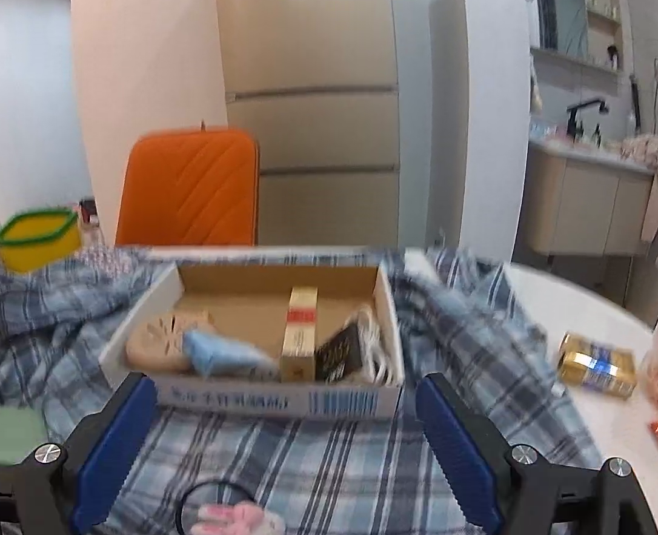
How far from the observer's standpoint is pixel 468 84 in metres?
1.068

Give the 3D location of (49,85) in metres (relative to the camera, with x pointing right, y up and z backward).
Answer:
(-2.347, 1.612, -2.253)

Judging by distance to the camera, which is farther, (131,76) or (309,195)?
(131,76)

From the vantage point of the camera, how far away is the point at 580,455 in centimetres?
18.5

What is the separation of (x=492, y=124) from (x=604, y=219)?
0.669m

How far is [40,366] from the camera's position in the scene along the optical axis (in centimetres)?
26.3

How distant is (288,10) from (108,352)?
1.037m

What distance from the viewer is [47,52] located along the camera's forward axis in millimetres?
2118

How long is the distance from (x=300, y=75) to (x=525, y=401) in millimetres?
1021

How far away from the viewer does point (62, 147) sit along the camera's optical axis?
255.4 centimetres

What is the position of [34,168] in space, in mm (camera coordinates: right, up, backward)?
(-2408, 853, -2296)

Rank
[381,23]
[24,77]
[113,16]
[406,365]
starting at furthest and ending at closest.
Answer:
[24,77] > [113,16] > [381,23] > [406,365]

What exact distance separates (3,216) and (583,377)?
3.295 meters

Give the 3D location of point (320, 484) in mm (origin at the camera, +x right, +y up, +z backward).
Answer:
(-2, -142, -215)

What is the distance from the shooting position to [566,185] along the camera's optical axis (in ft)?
3.842

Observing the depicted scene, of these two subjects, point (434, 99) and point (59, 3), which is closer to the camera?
point (434, 99)

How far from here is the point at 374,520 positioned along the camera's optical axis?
190 millimetres

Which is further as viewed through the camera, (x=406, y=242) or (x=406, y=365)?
(x=406, y=242)

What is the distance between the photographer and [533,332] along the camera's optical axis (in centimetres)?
32.3

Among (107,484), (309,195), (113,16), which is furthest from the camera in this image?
(113,16)

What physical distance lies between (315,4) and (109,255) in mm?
900

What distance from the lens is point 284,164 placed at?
111.1 cm

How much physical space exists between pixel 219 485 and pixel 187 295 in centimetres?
26.4
